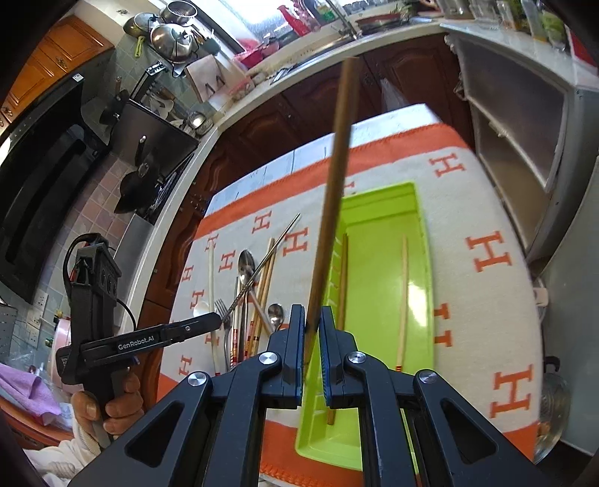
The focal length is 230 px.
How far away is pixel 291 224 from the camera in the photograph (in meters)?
0.383

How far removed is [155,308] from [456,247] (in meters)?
0.733

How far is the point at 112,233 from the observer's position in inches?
33.47

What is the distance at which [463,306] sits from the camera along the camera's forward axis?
191mm

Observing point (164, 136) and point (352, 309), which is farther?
point (164, 136)

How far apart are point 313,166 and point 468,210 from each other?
309 mm

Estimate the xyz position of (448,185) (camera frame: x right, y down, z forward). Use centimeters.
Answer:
(18.7, -9.7, 25.8)

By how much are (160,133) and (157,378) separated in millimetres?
995

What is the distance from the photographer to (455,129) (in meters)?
0.783

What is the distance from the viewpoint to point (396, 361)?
0.669 feet

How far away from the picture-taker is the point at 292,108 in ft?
2.708

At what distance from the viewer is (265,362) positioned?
74mm

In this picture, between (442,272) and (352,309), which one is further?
(352,309)

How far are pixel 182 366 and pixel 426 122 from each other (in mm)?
686

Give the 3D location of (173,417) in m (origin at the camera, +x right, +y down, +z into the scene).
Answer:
(-0.040, 0.047, 0.047)

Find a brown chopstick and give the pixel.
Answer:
(337, 157)

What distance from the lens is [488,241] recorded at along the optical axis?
0.199 m
